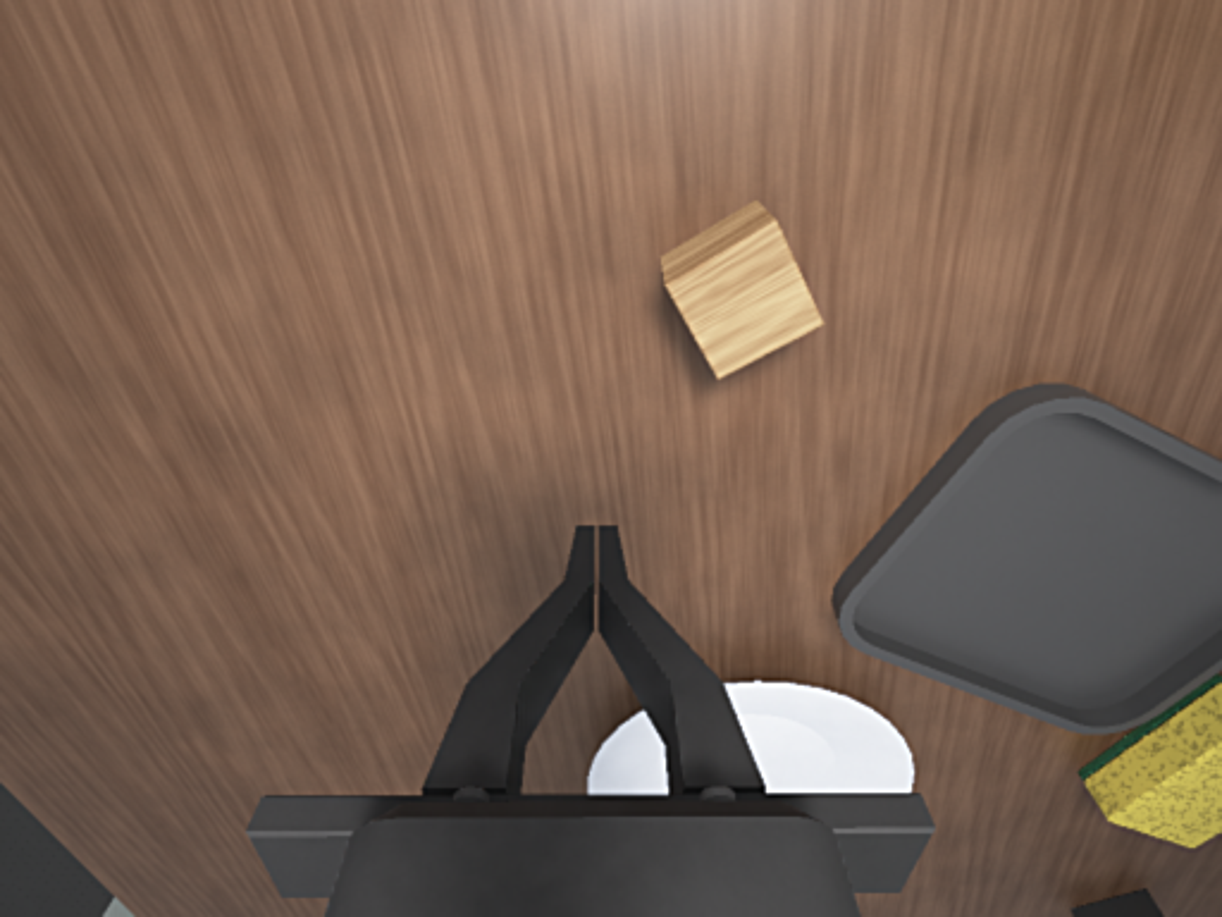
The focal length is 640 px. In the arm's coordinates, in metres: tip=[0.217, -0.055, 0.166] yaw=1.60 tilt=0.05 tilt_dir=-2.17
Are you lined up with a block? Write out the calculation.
Block: at (741, 290)
Spot straight below the gripper: (612, 341)
Error right in the image ≈ 0.046 m
Error up in the image ≈ 0.036 m
Image right, in the arm's axes = (cos(yaw), sin(yaw)) = (cos(1.60), sin(1.60)) = (-0.029, 1.000)
Image up, in the arm's axes = (-sin(yaw), cos(yaw)) = (-1.000, -0.029)
Move = error right * image right + error up * image up = 0.046 * (-0.029, 1.000) + 0.036 * (-1.000, -0.029) = (-0.037, 0.045) m
Target = tip + move = (0.217, -0.055) + (-0.037, 0.045) = (0.180, -0.010) m
Distance to move = sqrt((-0.037)^2 + 0.045^2) = 0.058 m
Lined up (within 0.02 m)? 0.058 >= 0.02, so no
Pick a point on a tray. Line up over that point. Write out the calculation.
Tray: at (1051, 564)
Spot straight below the gripper: (612, 341)
Error right in the image ≈ 0.234 m
Error up in the image ≈ -0.116 m
Image right, in the arm's axes = (cos(yaw), sin(yaw)) = (cos(1.60), sin(1.60)) = (-0.029, 1.000)
Image up, in the arm's axes = (-sin(yaw), cos(yaw)) = (-1.000, -0.029)
Move = error right * image right + error up * image up = 0.234 * (-0.029, 1.000) + (-0.116) * (-1.000, -0.029) = (0.109, 0.237) m
Target = tip + move = (0.217, -0.055) + (0.109, 0.237) = (0.326, 0.182) m
Distance to move = sqrt(0.109^2 + 0.237^2) = 0.261 m
Lined up before moving (within 0.02 m)? 0.261 >= 0.02, so no
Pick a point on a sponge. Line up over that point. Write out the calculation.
Sponge: at (1165, 772)
Spot straight below the gripper: (612, 341)
Error right in the image ≈ 0.335 m
Error up in the image ≈ -0.249 m
Image right, in the arm's axes = (cos(yaw), sin(yaw)) = (cos(1.60), sin(1.60)) = (-0.029, 1.000)
Image up, in the arm's axes = (-sin(yaw), cos(yaw)) = (-1.000, -0.029)
Move = error right * image right + error up * image up = 0.335 * (-0.029, 1.000) + (-0.249) * (-1.000, -0.029) = (0.239, 0.342) m
Target = tip + move = (0.217, -0.055) + (0.239, 0.342) = (0.456, 0.287) m
Distance to move = sqrt(0.239^2 + 0.342^2) = 0.417 m
Lined up before moving (within 0.02 m)? 0.417 >= 0.02, so no
